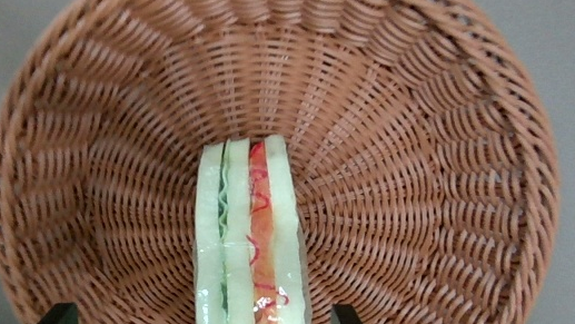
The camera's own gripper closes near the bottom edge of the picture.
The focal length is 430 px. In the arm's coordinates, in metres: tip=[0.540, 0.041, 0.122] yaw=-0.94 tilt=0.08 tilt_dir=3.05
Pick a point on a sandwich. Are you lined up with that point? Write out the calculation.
Sandwich: pixel (248, 313)
Where the gripper would land: (218, 264)
Error right in the image ≈ 0.015 m
Error up in the image ≈ -0.016 m
Image right, in the arm's axes = (cos(yaw), sin(yaw)) = (cos(-0.94), sin(-0.94)) = (0.590, -0.808)
Image up, in the arm's axes = (-sin(yaw), cos(yaw)) = (0.808, 0.590)
Move = error right × image right + error up × image up = 0.015 × (0.590, -0.808) + (-0.016) × (0.808, 0.590) = (-0.004, -0.022) m
Target = tip + move = (0.540, 0.041) + (-0.004, -0.022) = (0.536, 0.019) m
Length of the move = √((-0.004)² + (-0.022)²) = 0.022 m
Lined up (within 0.02 m)? 0.022 ≥ 0.02, so no
